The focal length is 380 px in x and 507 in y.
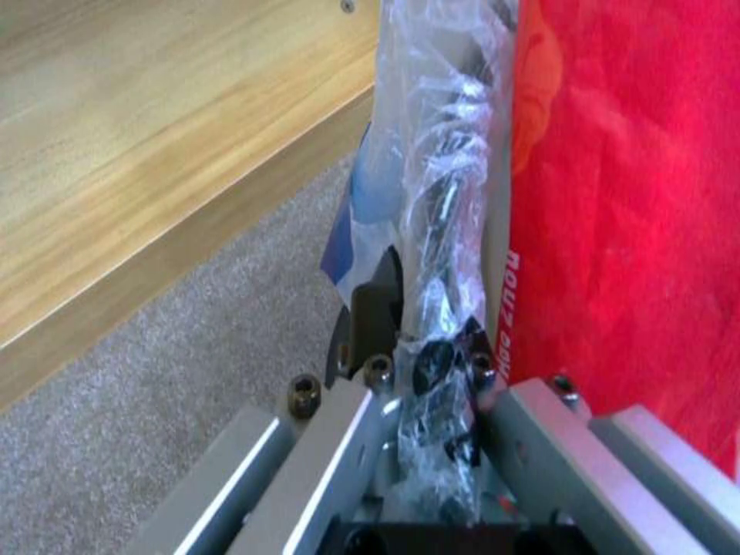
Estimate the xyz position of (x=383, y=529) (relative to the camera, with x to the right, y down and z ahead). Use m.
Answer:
(0.003, 0.034, 0.067)

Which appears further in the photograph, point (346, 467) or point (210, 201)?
point (210, 201)

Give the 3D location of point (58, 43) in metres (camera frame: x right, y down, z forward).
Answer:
(-0.257, -0.147, 0.311)

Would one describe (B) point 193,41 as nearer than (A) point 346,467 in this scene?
No

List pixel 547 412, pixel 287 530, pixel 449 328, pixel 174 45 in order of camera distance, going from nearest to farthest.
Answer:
pixel 287 530 → pixel 547 412 → pixel 449 328 → pixel 174 45

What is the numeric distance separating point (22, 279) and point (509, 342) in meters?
0.33

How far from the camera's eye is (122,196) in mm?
294

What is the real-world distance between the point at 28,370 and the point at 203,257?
0.15 meters

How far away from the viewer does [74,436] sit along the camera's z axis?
335mm

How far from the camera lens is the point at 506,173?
4.94 inches

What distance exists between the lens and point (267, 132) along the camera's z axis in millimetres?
333

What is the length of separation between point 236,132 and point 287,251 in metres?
0.11

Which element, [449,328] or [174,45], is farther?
[174,45]

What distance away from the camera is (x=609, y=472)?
0.07 metres

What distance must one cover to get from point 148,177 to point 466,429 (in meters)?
0.30

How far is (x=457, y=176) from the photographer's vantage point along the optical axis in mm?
110

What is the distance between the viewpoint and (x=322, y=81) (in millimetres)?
359

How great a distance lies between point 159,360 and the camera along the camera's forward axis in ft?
1.19

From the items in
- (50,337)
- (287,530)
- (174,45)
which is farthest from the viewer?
(174,45)

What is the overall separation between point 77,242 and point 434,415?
0.30 metres

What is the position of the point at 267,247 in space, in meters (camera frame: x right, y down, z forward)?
(-0.108, -0.026, 0.404)

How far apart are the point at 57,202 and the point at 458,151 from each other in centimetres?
31.6

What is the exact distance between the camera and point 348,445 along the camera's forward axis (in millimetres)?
78
